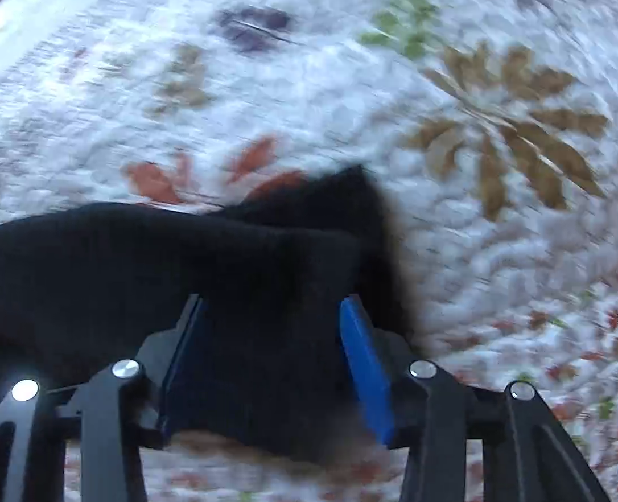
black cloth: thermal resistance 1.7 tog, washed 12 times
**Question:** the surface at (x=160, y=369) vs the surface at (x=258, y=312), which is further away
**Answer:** surface at (x=258, y=312)

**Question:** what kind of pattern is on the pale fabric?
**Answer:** leaves and floral shapes

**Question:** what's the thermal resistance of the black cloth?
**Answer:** 1.7 tog

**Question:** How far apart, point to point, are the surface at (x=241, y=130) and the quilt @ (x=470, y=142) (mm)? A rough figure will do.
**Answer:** 144

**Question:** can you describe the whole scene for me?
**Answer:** a gripper with two dark jaws, with blue showing on their inner sides, is reaching in from the bottom of the view. between and beyond the jaws is a dark piece of cloth, folded over at one end. it's lying on a pale quilted cover printed with brown, red, green and purple leaf shapes, and the picture is a bit blurry.

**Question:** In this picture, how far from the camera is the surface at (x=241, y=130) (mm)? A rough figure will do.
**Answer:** 217

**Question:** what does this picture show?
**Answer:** a two-jawed gripper over a folded black cloth lying on a pale quilted cover with a leafy print.

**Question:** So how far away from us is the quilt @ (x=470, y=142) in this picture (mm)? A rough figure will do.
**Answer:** 179

